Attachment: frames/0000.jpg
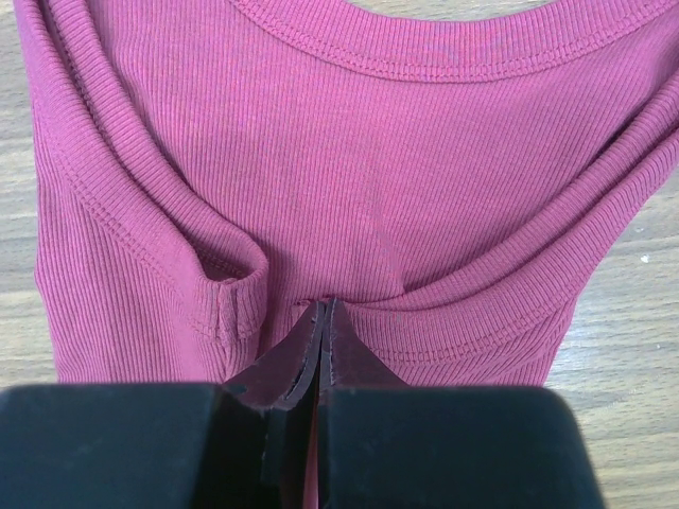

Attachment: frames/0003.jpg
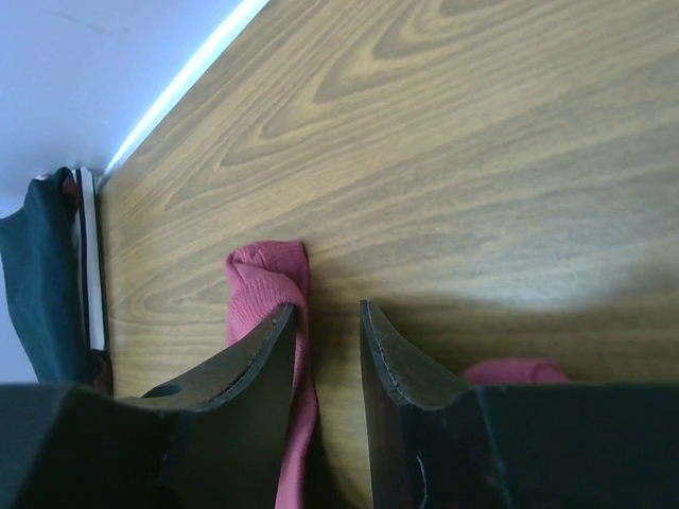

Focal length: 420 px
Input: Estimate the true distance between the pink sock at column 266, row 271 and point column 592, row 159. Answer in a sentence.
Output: Going straight from the pink sock at column 266, row 271 to point column 592, row 159 covers 11.9 centimetres.
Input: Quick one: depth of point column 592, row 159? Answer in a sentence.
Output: The camera is separated from point column 592, row 159 by 9.9 centimetres.
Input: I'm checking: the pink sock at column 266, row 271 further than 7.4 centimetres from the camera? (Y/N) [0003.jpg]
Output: Y
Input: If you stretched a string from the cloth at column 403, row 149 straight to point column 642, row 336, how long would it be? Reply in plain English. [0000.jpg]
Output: Straight-line distance, the cloth at column 403, row 149 to point column 642, row 336: 10.9 centimetres.
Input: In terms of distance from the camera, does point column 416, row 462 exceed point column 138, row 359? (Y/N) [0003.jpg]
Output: N
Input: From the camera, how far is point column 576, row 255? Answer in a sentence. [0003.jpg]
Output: The z-distance from the camera to point column 576, row 255 is 10.1 centimetres.
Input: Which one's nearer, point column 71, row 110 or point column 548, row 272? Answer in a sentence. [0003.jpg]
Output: Comparing point column 71, row 110 and point column 548, row 272, the smaller distance from the camera belongs to point column 548, row 272.
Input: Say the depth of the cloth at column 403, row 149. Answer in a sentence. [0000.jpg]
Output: From the lens, the cloth at column 403, row 149 is about 14.3 centimetres away.
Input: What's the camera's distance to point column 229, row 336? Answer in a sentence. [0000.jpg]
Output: Point column 229, row 336 sits 14.4 centimetres from the camera.
